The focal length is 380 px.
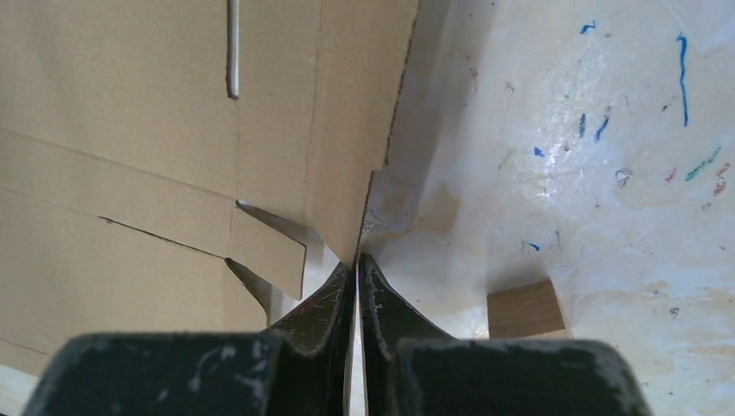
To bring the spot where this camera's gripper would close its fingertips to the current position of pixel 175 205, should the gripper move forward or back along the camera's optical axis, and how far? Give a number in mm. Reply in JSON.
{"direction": "forward", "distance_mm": 18}

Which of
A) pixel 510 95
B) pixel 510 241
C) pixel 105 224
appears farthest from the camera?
pixel 105 224

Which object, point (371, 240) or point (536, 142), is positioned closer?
point (536, 142)

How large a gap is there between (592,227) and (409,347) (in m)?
0.114

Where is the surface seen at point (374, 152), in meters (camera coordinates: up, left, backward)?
(0.020, -0.002, -0.129)

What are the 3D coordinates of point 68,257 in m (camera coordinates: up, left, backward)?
(-0.026, 0.168, -0.207)

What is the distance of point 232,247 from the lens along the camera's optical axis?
169mm

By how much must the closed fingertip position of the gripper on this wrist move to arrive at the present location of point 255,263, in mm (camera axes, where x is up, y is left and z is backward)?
(-3, 47, -20)

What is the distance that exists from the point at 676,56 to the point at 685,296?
0.262 ft

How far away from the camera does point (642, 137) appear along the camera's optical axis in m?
0.107

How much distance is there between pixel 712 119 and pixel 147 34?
0.179 m

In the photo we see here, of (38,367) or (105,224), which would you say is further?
(38,367)

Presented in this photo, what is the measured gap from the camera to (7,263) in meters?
0.218

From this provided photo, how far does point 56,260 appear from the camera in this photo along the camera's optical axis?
21.0 cm

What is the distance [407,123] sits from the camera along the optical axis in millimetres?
121

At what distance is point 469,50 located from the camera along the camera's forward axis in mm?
108

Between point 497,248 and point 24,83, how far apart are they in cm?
20.3

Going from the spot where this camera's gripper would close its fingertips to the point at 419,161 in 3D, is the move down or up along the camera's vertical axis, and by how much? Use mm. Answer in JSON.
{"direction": "up", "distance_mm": 37}

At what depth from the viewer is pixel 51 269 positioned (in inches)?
8.44

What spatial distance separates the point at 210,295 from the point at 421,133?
0.136 meters

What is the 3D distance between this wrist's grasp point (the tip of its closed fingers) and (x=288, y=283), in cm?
3.9

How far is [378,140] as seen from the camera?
0.127 m

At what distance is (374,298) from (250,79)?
8.7 cm

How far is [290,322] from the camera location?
82 mm

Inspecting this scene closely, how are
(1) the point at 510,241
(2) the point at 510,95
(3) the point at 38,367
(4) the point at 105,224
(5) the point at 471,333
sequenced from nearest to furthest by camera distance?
(2) the point at 510,95
(1) the point at 510,241
(5) the point at 471,333
(4) the point at 105,224
(3) the point at 38,367

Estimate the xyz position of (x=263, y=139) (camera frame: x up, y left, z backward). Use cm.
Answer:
(2.6, 3.9, -14.0)

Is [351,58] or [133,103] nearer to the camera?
[351,58]
